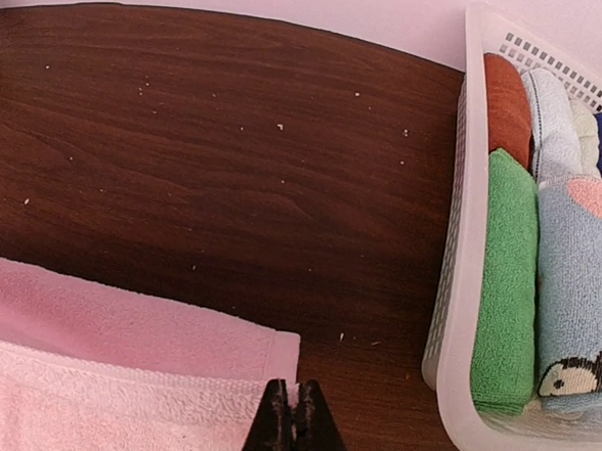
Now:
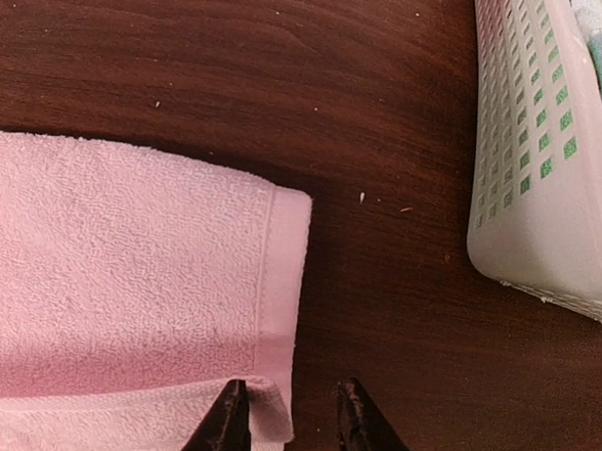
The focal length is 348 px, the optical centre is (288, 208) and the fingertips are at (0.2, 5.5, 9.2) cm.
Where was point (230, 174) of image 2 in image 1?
[246, 322]
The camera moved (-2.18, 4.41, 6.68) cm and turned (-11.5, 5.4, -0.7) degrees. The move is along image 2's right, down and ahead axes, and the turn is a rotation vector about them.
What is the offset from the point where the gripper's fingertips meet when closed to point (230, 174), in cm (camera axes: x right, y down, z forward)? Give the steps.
Same point in image 1: (246, 322)
Lens distortion: too large to triangulate
Depth: about 13.2 cm
Right of the camera = (x - centre x) * depth / focal length = (230 - 288) * 13.2 / 348 = -2.2 cm
Down from the camera = (y - centre y) * depth / focal length = (174 - 208) * 13.2 / 348 = -1.3 cm
From the fingertips = (right, down, depth) - fingertips = (-2.2, -1.3, 13.2) - (0.2, 5.5, 9.2) = (-2.4, -6.8, 4.0) cm
Between the fingers? no
